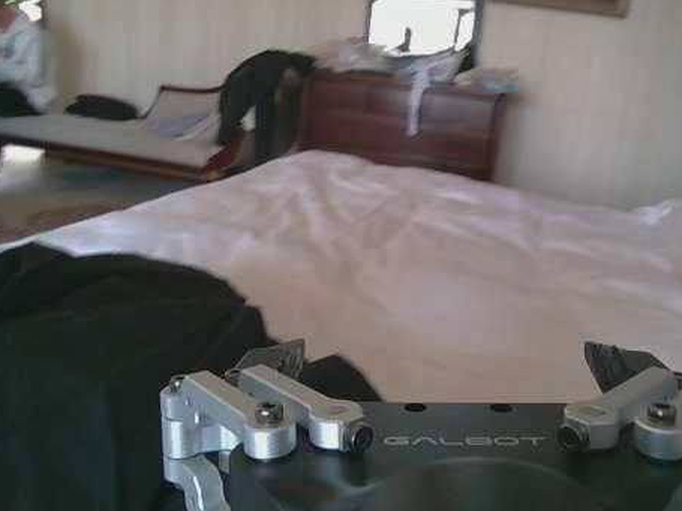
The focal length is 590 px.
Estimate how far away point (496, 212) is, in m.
1.49
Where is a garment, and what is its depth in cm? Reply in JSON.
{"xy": [18, 63], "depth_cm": 355.5}
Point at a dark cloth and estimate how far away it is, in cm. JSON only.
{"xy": [251, 86], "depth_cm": 308.4}
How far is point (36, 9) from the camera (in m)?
4.17
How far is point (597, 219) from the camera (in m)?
1.58
